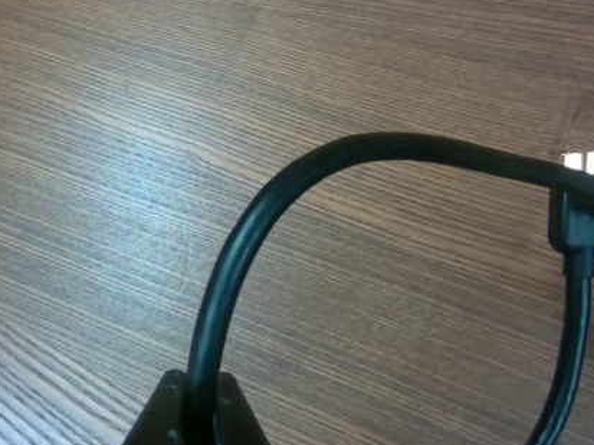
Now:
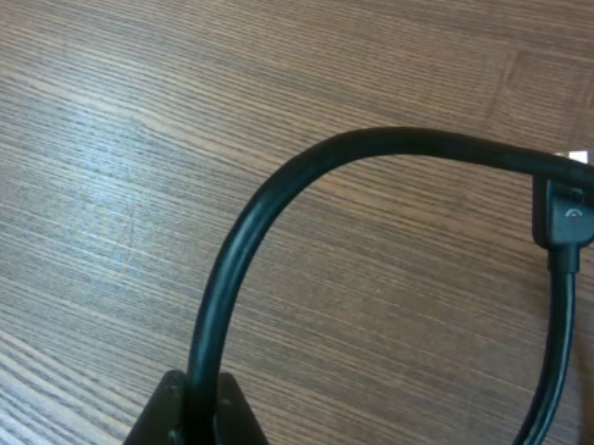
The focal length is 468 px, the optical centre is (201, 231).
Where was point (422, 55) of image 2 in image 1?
[480, 94]
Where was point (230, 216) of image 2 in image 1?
[283, 249]
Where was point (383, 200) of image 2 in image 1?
[439, 238]
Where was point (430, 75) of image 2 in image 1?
[489, 114]
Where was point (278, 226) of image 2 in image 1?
[330, 260]
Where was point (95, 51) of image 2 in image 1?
[155, 87]
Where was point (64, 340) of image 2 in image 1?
[116, 364]
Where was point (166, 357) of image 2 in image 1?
hidden
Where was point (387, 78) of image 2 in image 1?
[444, 117]
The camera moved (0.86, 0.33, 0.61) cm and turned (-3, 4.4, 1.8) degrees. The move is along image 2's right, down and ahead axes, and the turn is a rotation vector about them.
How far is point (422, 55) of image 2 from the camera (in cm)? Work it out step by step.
Match in image 1: (480, 94)
Lens distortion: small
Corrected for the turn = (480, 94) rotated by (3, -4.4, -1.8) degrees = (433, 65)
Disparity in x = 433 − 422 = 11 px
Pixels from centre = 433 − 201 = 232 px
Depth = (focal length × move right − pixels from centre × move ahead) / disparity = (468 × 0.86 − 232 × 0.61) / 11 = (402.48 − 141.52) / 11 = 260.96 / 11 = 23.7 cm
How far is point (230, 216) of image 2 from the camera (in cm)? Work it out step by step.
Match in image 1: (283, 249)
Lens distortion: small
Corrected for the turn = (283, 249) rotated by (3, -4.4, -1.8) degrees = (246, 222)
Disparity in x = 246 − 230 = 16 px
Pixels from centre = 246 − 201 = 45 px
Depth = (focal length × move right − pixels from centre × move ahead) / disparity = (468 × 0.86 − 45 × 0.61) / 16 = (402.48 − 27.45) / 16 = 375.03 / 16 = 23.4 cm
